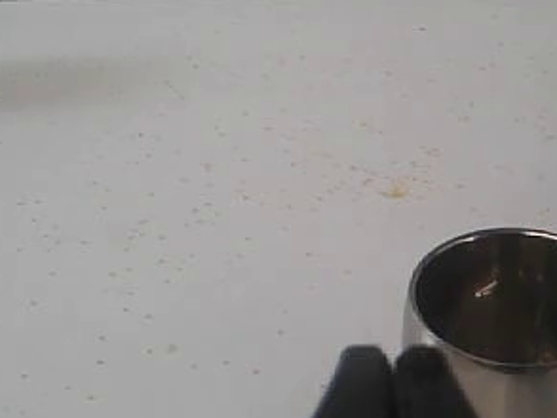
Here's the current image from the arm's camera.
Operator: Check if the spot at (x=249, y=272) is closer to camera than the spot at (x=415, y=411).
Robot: Nope
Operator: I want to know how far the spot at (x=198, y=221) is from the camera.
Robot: It's 465 mm away.
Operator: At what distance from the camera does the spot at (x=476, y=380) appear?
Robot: 271 mm.
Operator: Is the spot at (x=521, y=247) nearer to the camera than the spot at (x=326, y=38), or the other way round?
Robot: That would be the spot at (x=521, y=247).
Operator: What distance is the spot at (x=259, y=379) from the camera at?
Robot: Around 369 mm.
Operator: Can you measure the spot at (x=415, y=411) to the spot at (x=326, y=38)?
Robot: Best guess: 566 mm.
